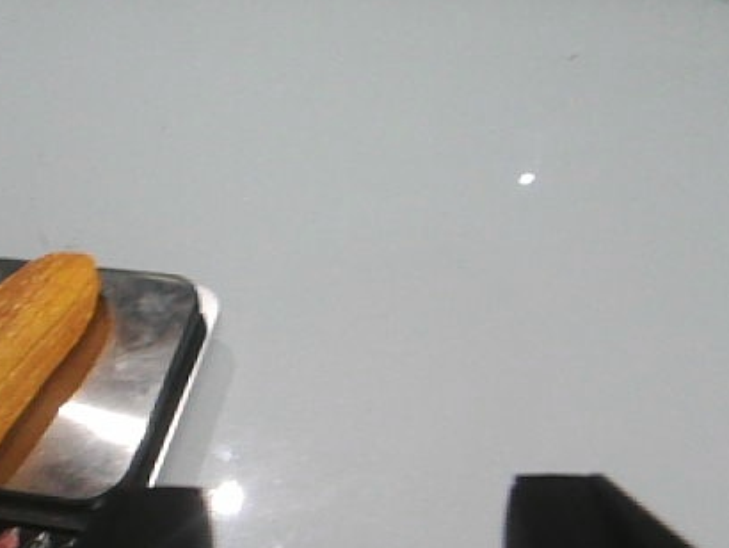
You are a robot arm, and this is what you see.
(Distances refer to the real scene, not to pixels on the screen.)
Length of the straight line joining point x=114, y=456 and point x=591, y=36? Around 0.514 m
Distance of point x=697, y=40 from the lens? Around 0.702 m
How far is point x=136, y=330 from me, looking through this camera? Around 0.436 m
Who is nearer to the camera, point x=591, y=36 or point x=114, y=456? Point x=114, y=456
